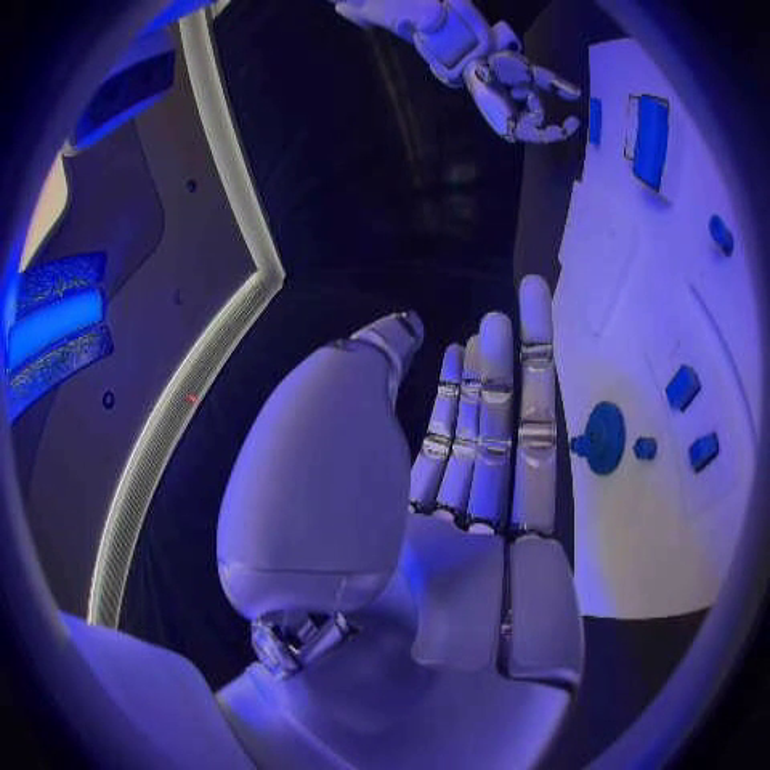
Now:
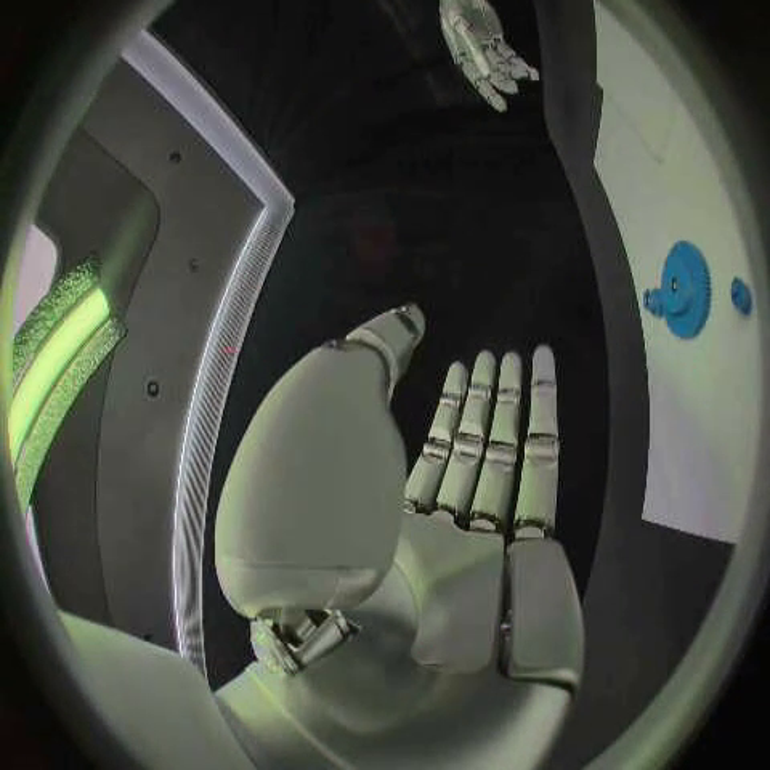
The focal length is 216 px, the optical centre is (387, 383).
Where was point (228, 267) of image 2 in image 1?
[209, 314]
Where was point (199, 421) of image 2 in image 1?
[145, 455]
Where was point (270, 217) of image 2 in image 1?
[258, 283]
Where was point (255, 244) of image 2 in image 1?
[239, 304]
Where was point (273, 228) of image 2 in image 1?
[258, 296]
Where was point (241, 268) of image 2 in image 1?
[220, 322]
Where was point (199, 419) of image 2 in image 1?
[145, 454]
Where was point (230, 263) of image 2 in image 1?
[211, 312]
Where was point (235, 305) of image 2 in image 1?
[206, 355]
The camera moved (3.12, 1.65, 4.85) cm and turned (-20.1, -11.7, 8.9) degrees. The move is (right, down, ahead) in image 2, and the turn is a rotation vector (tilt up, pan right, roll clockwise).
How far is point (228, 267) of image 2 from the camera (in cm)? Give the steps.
Same point in image 1: (209, 314)
Lens distortion: too large to triangulate
Depth ≈ 105.4 cm
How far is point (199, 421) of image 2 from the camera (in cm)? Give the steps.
Same point in image 1: (145, 455)
Lens distortion: too large to triangulate
Depth ≈ 109.1 cm
